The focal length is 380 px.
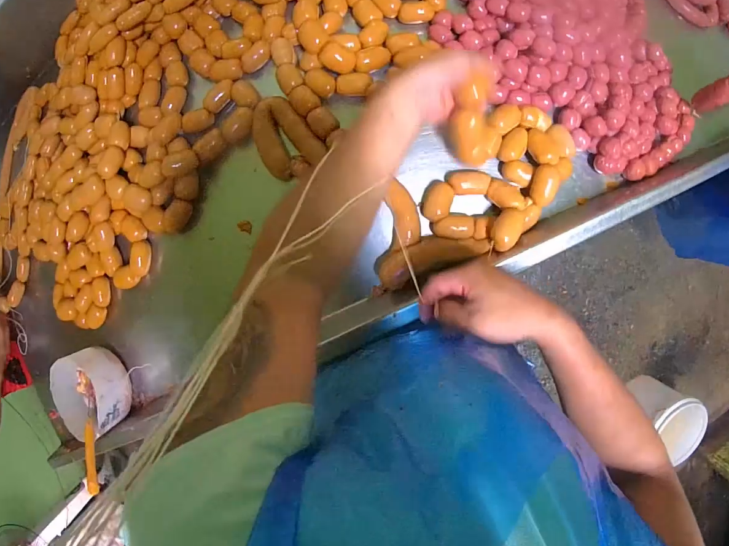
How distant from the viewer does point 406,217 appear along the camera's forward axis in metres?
0.513

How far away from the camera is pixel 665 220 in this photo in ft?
2.853

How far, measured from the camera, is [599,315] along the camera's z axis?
1281mm

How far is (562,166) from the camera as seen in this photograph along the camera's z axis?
0.466 metres

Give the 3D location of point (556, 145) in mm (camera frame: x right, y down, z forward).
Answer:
(268, -187, 467)

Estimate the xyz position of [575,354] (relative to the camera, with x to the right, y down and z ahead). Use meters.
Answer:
(0.201, 0.080, 0.316)

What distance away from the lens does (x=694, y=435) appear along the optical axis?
38.69 inches

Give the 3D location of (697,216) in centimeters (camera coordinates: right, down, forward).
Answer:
(92.9, -17.3, 74.9)

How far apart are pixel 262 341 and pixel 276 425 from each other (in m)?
0.068

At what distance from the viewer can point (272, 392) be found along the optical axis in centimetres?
21.5

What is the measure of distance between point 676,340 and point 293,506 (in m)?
1.831

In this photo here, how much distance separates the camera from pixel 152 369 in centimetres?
57.8

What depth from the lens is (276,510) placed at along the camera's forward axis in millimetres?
145

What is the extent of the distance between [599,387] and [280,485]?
31.2 centimetres

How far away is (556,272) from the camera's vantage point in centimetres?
126.5

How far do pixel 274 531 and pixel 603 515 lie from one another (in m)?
0.209

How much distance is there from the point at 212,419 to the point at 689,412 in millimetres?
1645
